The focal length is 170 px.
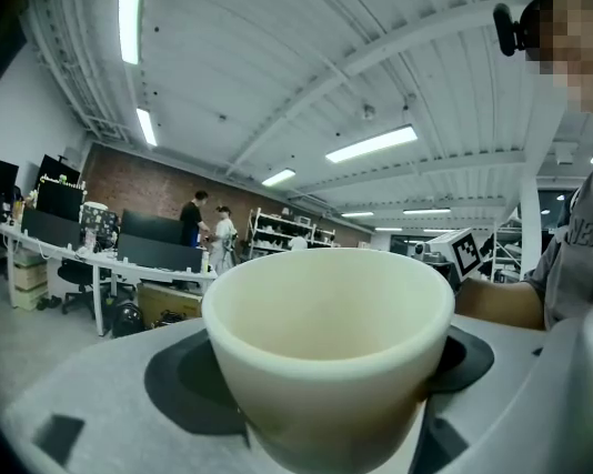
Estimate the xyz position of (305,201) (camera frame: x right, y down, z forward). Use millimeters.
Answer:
(271, -1064, 4935)

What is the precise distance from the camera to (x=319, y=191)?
412.6cm

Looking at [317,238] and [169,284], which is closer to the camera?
[169,284]

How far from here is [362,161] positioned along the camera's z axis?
271.5cm

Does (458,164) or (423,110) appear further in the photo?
(458,164)

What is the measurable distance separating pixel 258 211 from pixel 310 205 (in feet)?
5.154

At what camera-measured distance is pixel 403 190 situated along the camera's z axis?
3324 millimetres

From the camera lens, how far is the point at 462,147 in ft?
4.761

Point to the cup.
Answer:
(329, 355)

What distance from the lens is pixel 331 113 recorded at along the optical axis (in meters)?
1.758

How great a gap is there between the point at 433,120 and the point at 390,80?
2.506 feet

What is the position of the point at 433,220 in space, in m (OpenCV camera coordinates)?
(3.700, -0.422, 3.643)

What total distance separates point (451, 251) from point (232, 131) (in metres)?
3.261

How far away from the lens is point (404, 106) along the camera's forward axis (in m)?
1.256

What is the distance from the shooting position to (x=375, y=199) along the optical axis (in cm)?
415.1

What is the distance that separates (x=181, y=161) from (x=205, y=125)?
177.7cm

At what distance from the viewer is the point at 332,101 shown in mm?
1555

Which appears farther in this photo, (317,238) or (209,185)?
(317,238)
